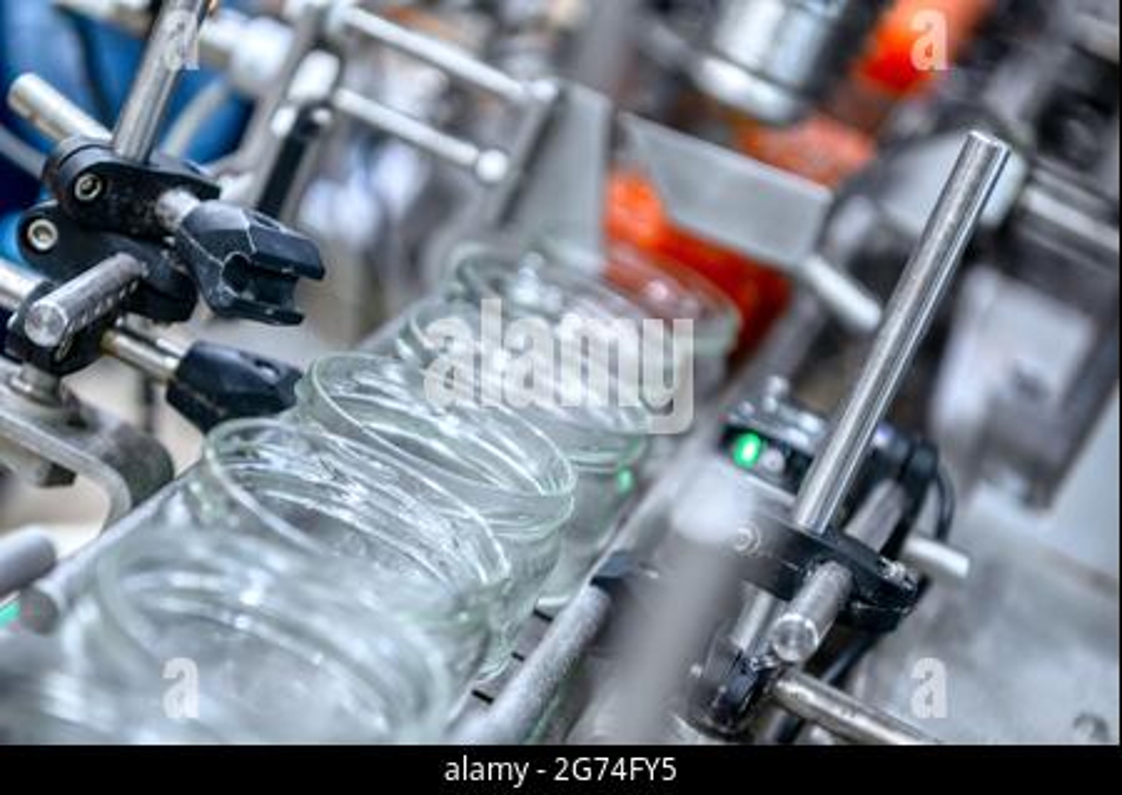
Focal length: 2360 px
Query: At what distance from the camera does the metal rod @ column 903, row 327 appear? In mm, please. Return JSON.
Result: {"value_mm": 524}
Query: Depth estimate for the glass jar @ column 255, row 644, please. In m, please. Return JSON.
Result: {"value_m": 0.490}
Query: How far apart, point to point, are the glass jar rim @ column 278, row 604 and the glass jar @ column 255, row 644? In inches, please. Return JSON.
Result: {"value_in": 0.6}
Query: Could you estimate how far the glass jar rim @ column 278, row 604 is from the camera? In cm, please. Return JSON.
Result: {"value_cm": 48.0}
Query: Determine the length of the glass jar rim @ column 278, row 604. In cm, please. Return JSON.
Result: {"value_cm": 7.3}
